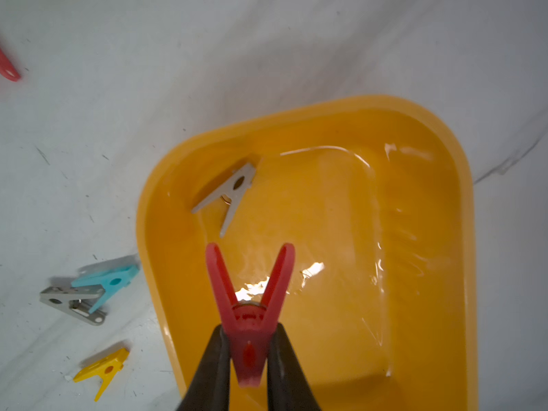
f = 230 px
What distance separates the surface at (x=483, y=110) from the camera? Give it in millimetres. around 176 mm
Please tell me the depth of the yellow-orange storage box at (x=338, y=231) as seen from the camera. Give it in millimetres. around 183 mm
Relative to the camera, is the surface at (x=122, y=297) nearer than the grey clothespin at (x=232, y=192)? no
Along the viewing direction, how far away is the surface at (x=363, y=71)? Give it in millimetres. around 167 mm
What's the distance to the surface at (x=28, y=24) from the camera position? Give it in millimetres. around 150 mm
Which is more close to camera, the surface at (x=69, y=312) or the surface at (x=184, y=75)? the surface at (x=184, y=75)
